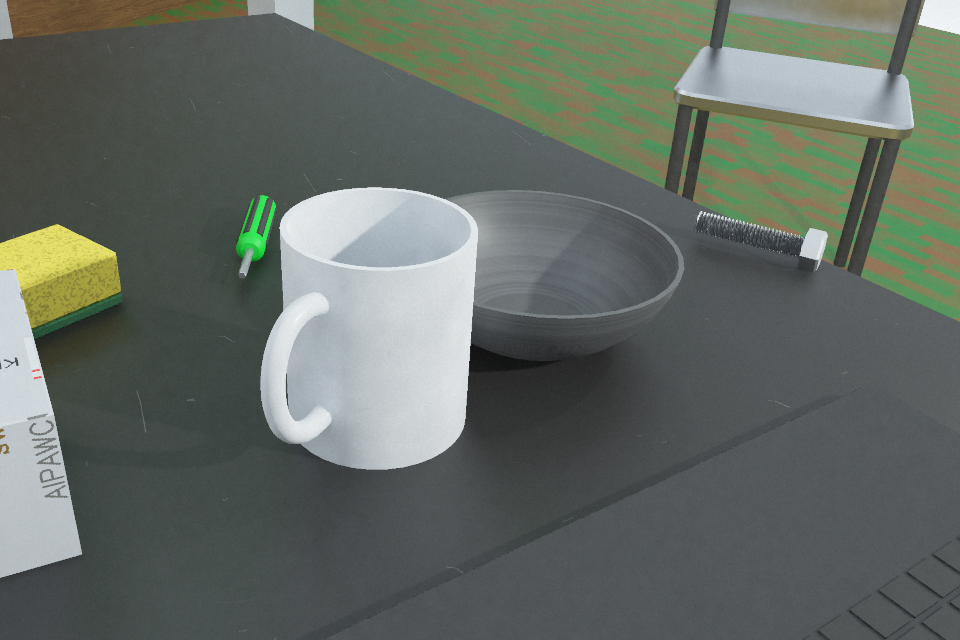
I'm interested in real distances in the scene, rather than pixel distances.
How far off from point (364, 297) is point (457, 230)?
7.5 cm

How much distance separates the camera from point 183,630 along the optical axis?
1.149ft

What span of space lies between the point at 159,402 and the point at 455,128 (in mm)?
463

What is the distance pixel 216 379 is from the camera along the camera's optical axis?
49.1 cm

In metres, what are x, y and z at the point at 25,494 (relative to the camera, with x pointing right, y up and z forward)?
(-0.170, -0.065, 0.354)

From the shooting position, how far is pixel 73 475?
42.0 centimetres

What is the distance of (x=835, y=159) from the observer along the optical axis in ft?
9.51

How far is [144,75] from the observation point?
0.94 meters

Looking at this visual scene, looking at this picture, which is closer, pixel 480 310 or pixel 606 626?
pixel 606 626

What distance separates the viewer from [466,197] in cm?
58.8

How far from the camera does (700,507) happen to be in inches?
16.13

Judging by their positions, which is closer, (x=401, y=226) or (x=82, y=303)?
(x=401, y=226)

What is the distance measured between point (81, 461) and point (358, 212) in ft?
0.56

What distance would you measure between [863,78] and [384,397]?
184.1cm

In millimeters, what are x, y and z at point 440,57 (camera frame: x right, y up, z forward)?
(-152, 1011, 3633)

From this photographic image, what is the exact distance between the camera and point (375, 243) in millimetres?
471

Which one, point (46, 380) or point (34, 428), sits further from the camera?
point (46, 380)
